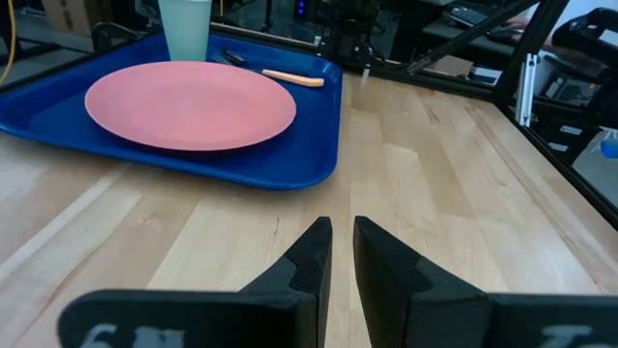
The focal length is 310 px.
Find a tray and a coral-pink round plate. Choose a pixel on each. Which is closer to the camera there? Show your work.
Tray: pixel (286, 163), depth: about 36.9 cm
Coral-pink round plate: pixel (179, 105), depth: about 42.2 cm
Compare the depths: 36.9 < 42.2
Closer: tray
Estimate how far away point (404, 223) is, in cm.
32.1
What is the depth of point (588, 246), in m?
0.348
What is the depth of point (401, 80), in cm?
71.8
